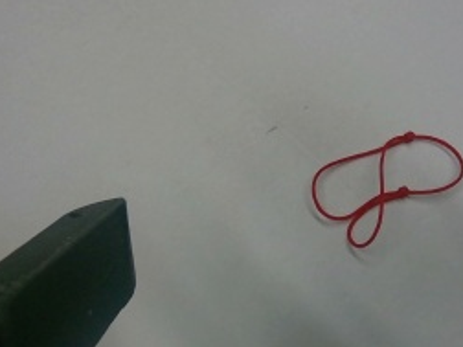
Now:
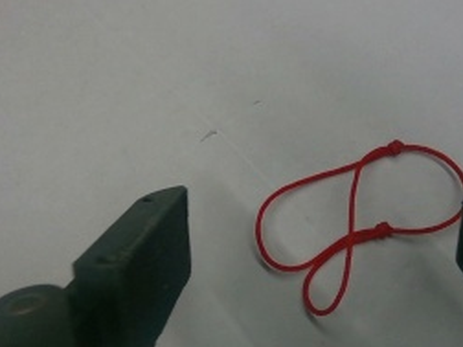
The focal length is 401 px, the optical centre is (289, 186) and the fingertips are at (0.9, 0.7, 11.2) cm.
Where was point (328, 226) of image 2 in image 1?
[363, 190]
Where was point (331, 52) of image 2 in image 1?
[359, 73]
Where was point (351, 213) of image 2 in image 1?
[381, 180]
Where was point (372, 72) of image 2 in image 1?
[389, 86]
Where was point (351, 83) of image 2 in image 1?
[375, 94]
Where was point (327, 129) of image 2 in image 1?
[359, 125]
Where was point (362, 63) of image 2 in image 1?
[382, 80]
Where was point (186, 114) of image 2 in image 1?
[254, 115]
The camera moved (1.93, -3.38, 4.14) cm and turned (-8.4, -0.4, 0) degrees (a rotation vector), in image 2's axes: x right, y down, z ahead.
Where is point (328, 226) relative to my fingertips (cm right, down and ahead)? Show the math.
In image 1: (363, 190)
Lens distortion: small
Corrected for the turn = (363, 190) rotated by (8.4, 0.4, 0) degrees = (367, 131)
Shift in y = 131 - 226 = -95 px
Pixels from centre = 131 - 186 = -55 px
Depth = (focal length * move down - pixels from centre * move ahead) / shift = (401 * (-3.38) - (-55) * 4.14) / (-95) = (-1355.38 - (-227.7)) / (-95) = -1127.68 / (-95) = 11.9 cm
Right of the camera = (x - centre x) * depth / focal length = (328 - 289) * 11.9 / 401 = 1.2 cm
Down from the camera = (y - centre y) * depth / focal length = (226 - 186) * 11.9 / 401 = 1.2 cm
Offset = (right, down, depth) - fingertips = (1.2, 1.2, 11.9) - (0.9, 0.7, 11.2) = (0.3, 0.5, 0.7) cm
Between the fingers? yes
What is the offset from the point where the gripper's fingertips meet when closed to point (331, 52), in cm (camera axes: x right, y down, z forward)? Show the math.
In image 1: (359, 73)
Lens distortion: small
Corrected for the turn = (359, 73) rotated by (8.4, 0.4, 0) degrees = (366, 6)
Shift in y = 6 - 52 = -46 px
Pixels from centre = 6 - 186 = -180 px
Depth = (focal length * move down - pixels from centre * move ahead) / shift = (401 * (-3.38) - (-180) * 4.14) / (-46) = (-1355.38 - (-745.2)) / (-46) = -610.18 / (-46) = 13.3 cm
Right of the camera = (x - centre x) * depth / focal length = (331 - 289) * 13.3 / 401 = 1.4 cm
Down from the camera = (y - centre y) * depth / focal length = (52 - 186) * 13.3 / 401 = -4.4 cm
Offset = (right, down, depth) - fingertips = (1.4, -4.4, 13.3) - (0.9, 0.7, 11.2) = (0.5, -5.1, 2.1) cm
Between the fingers? no
